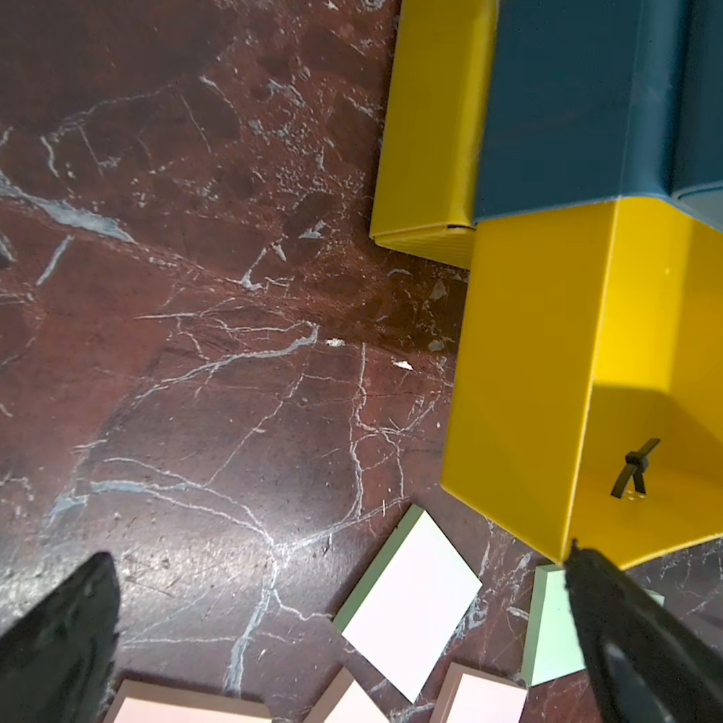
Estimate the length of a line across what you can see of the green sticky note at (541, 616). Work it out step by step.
Real span ≈ 7.4 cm
Edges: (534, 582), (555, 678)
Span in the image = √((555 − 534)² + (678 − 582)²) = 98 px
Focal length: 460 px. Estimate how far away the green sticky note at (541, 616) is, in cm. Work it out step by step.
Depth = focal length × real span ÷ span in the image = 460 × 7.4 ÷ 98 = 34.7 cm
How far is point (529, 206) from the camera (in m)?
0.166
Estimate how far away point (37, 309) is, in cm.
18.3
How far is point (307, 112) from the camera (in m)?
0.241
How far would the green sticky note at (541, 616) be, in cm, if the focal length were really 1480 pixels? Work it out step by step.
Depth = focal length × real span ÷ span in the image = 1480 × 7.4 ÷ 98 = 111.8 cm
